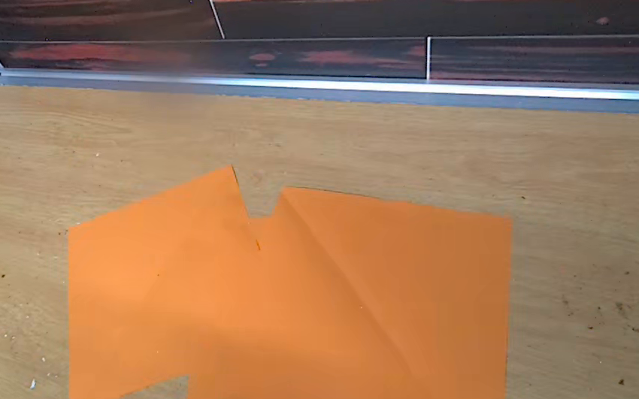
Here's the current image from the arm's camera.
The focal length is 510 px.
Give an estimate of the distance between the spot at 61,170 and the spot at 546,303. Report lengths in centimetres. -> Roughly 49.0 centimetres
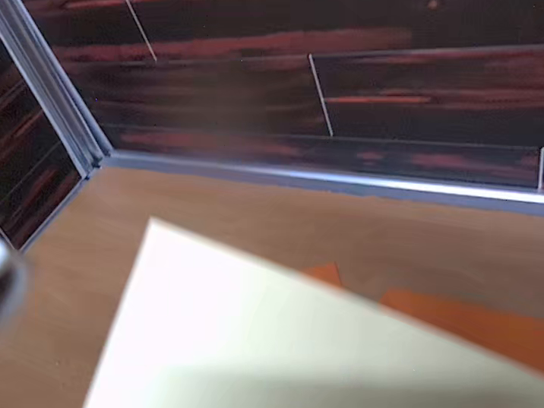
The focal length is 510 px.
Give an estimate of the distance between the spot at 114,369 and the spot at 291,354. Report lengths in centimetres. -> Roughly 5.7 centimetres
